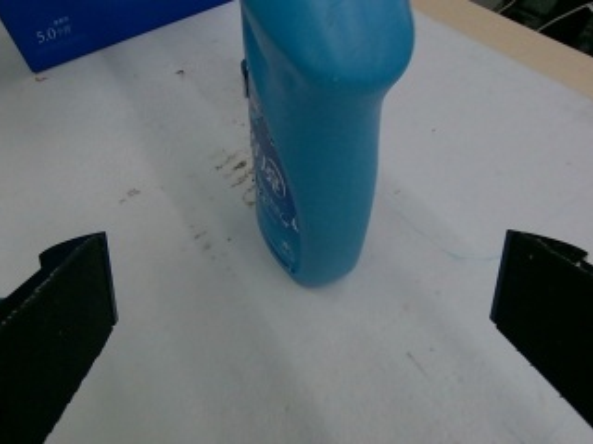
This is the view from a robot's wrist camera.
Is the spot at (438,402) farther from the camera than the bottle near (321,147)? Yes.
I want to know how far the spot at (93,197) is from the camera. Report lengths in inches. 10.9 in.
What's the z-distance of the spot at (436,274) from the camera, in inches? 9.8 in.
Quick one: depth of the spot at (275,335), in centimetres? 22.4 cm.
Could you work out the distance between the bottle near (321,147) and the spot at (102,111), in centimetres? 25.6 cm.
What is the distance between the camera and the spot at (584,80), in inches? 15.3 in.
